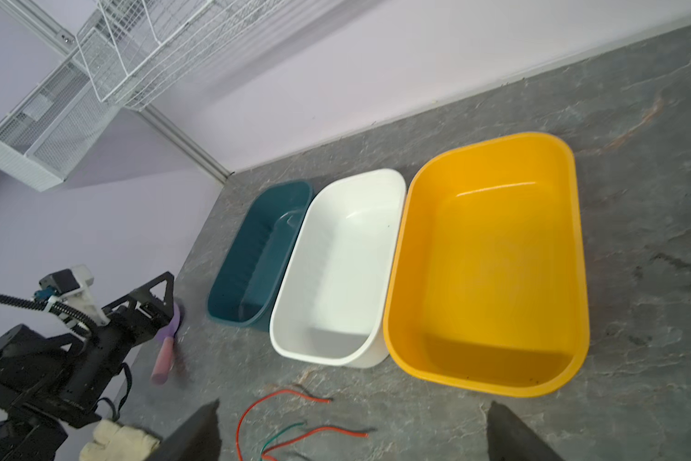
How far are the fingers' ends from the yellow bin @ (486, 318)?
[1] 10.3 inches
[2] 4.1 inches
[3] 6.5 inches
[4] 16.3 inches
[1] 10.3 inches
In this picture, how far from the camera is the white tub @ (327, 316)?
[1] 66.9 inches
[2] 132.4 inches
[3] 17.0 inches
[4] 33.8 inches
[3] 17.0 inches
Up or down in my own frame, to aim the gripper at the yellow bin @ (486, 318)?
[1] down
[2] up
[1] down
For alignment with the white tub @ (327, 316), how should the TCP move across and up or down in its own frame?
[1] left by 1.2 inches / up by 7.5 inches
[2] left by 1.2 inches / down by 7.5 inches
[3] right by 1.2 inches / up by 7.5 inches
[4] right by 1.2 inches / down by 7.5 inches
[2] left by 1.2 inches / down by 7.5 inches
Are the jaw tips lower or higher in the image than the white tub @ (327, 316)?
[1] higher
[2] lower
[2] lower
